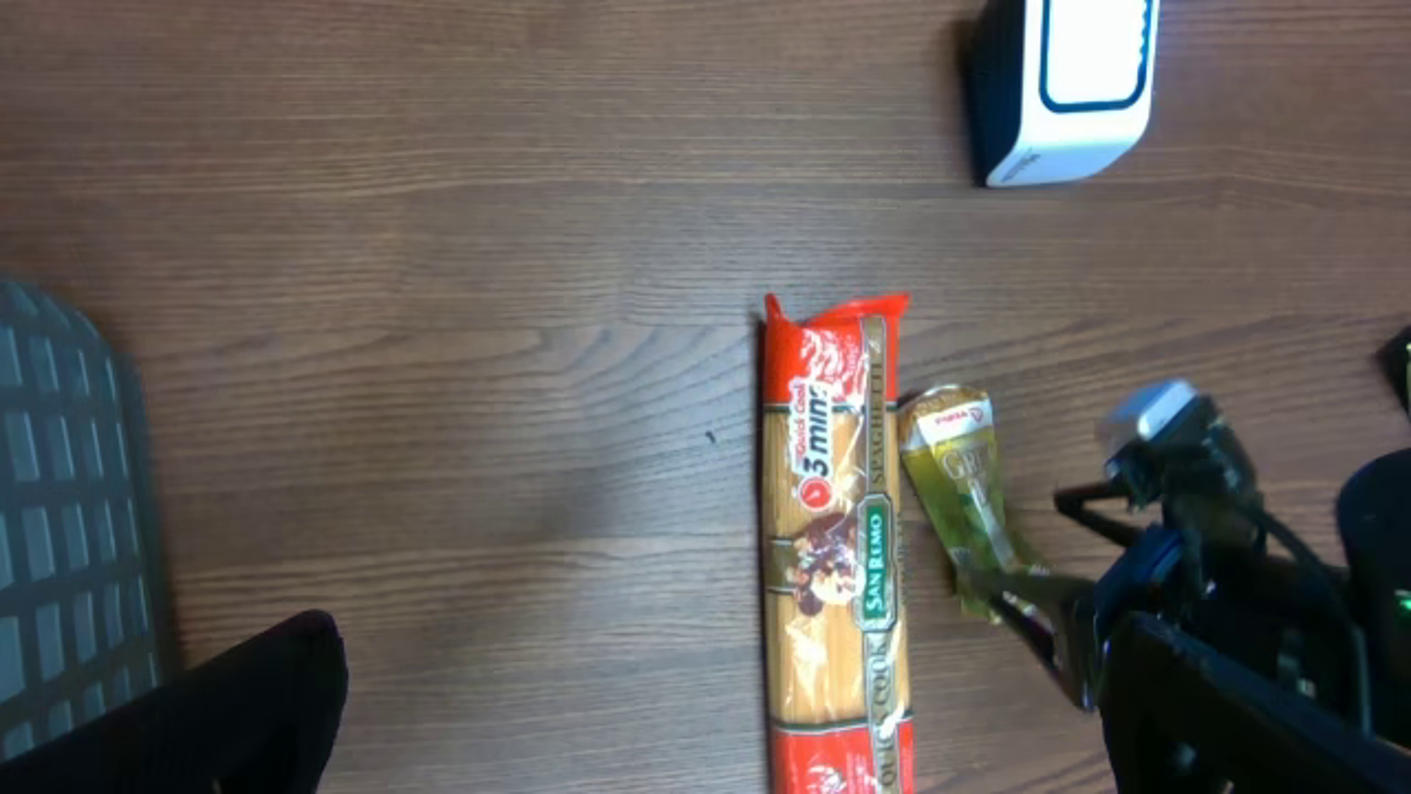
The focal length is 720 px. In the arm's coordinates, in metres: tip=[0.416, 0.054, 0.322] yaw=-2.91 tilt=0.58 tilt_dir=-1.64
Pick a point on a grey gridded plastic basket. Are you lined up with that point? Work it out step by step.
Grey gridded plastic basket: at (84, 620)
Going straight down, the gripper lands at: (596, 510)
Offset right in the picture ≈ -0.205 m
Offset up in the picture ≈ -0.039 m
Picture right, in the arm's axes = (cos(yaw), sin(yaw)) = (cos(-2.91), sin(-2.91)) = (-0.973, -0.230)
Picture up, in the arm's axes = (-sin(yaw), cos(yaw)) = (0.230, -0.973)
Move = offset right × picture right + offset up × picture up = -0.205 × (-0.973, -0.230) + (-0.039) × (0.230, -0.973) = (0.190, 0.085) m
Target = tip + move = (0.416, 0.054) + (0.190, 0.085) = (0.606, 0.139) m
Distance to move = √(0.190² + 0.085²) = 0.208 m
Lined up (within 0.02 m)? 0.208 ≥ 0.02, so no
